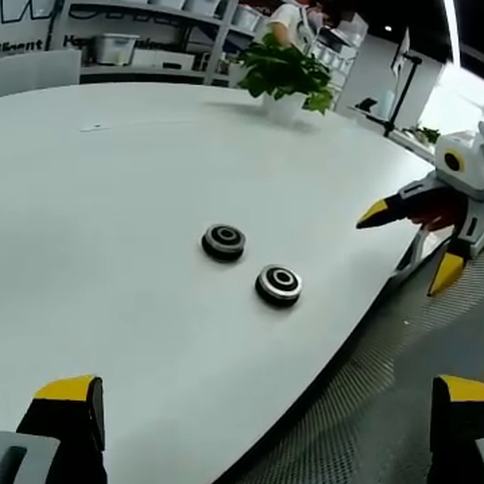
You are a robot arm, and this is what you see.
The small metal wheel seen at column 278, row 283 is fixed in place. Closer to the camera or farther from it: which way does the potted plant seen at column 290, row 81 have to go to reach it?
closer
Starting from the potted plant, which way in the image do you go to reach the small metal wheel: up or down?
down
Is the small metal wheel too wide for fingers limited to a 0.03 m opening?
yes
